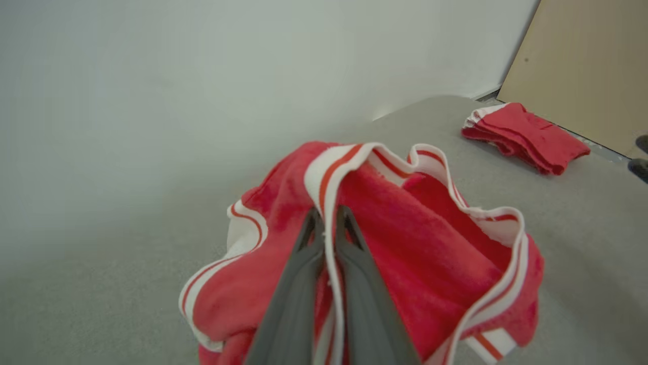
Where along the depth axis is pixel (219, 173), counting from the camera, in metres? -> 0.600 metres
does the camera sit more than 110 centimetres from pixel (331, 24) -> No
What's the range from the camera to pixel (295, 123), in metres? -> 0.641 metres
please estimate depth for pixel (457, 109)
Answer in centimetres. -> 56.6 centimetres
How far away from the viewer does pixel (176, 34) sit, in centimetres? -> 40.5 centimetres
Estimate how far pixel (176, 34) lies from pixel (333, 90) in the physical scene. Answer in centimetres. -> 36.2 centimetres
